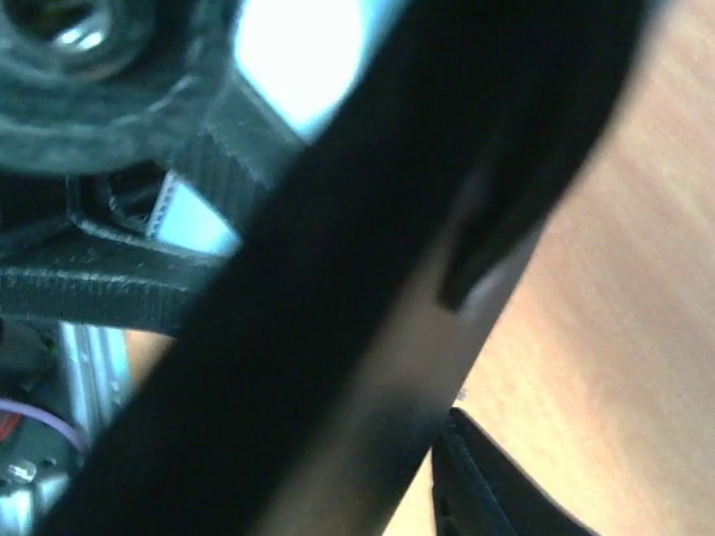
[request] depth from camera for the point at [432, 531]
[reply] ~13.9in
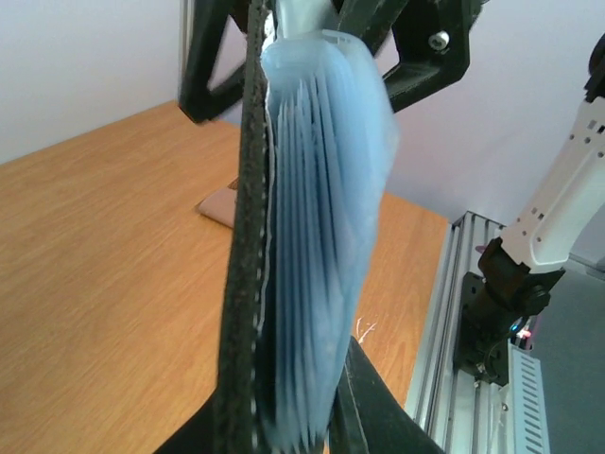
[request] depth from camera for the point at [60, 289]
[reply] ~17.5in
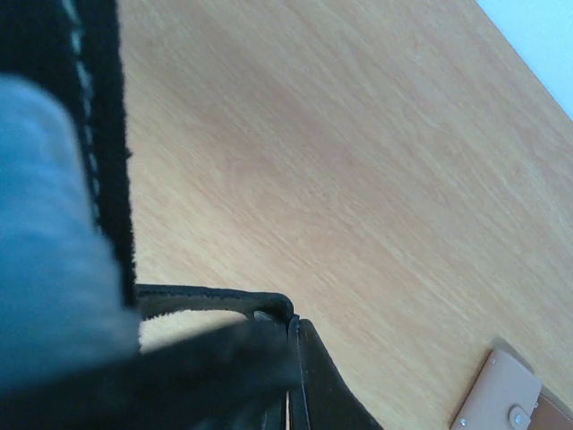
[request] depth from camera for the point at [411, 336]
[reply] ~14.5in
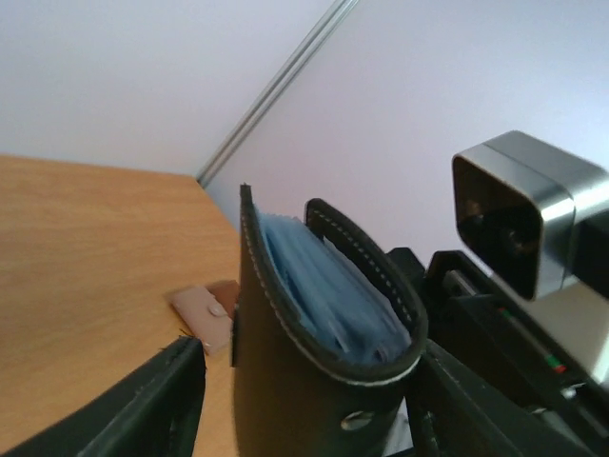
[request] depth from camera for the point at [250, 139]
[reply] ~35.7in
